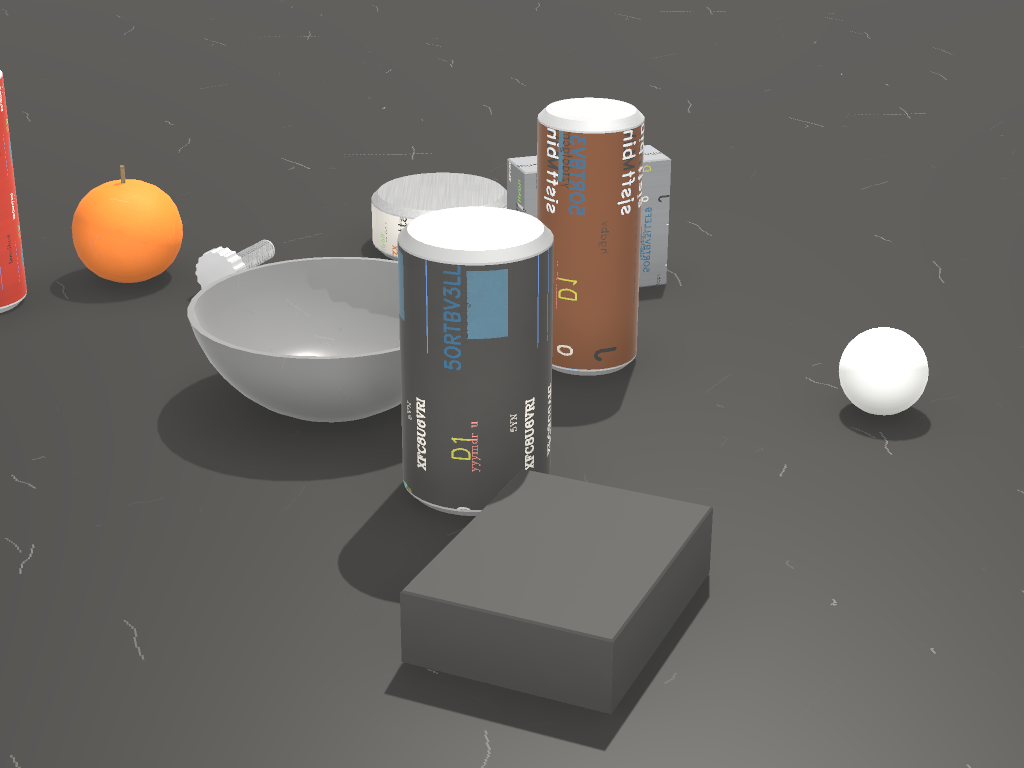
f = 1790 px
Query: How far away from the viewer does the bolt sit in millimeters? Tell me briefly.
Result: It's about 1005 mm away.
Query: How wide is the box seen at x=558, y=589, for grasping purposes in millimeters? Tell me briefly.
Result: That'd be about 96 mm.
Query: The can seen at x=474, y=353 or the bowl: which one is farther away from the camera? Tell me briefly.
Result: The bowl is more distant.
